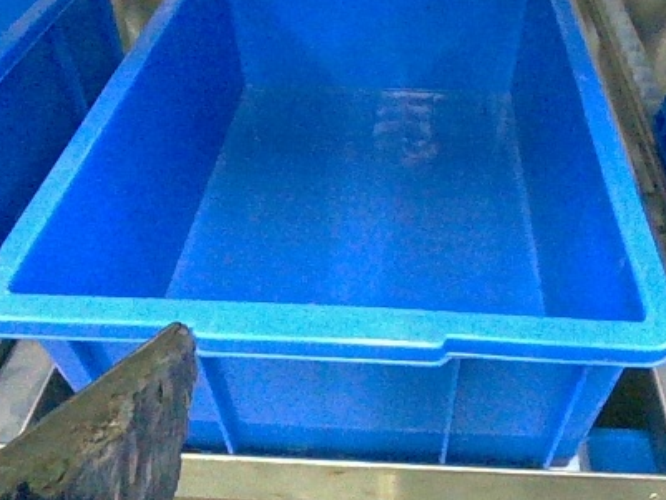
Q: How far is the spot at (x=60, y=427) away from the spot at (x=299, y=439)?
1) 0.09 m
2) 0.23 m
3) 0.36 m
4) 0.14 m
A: 3
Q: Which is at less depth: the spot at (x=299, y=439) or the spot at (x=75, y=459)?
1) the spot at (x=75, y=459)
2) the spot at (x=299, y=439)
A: 1
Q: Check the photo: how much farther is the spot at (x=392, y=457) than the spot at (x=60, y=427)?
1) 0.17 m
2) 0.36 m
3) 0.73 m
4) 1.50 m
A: 2
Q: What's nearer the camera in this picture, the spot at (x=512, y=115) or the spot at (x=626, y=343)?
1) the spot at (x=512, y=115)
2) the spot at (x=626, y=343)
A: 2
